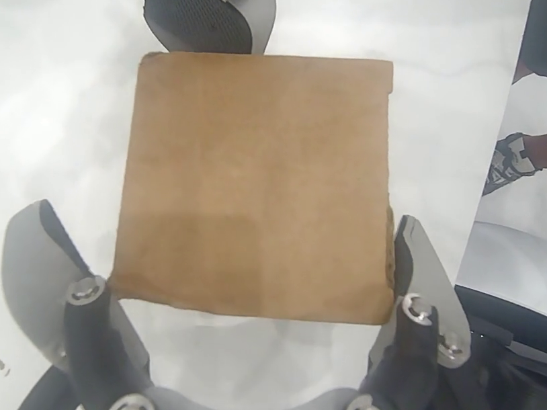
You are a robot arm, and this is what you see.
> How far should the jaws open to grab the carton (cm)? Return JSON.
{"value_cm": 8.1}
